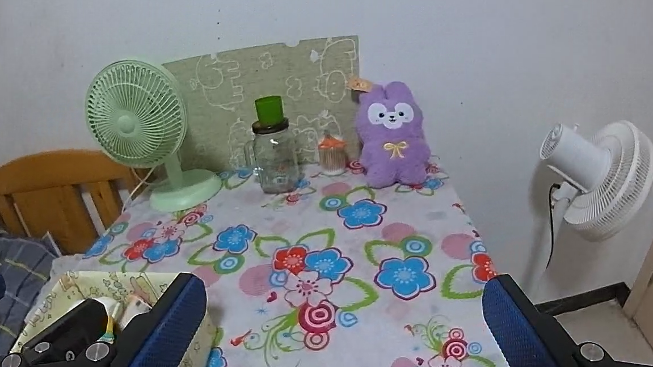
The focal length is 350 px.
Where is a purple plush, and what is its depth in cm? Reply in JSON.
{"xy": [388, 119], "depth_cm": 67.1}
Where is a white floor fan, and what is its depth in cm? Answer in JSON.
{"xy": [606, 171], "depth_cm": 59.8}
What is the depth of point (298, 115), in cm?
77.3
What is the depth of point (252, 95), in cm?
75.2
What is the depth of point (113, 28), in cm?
66.0
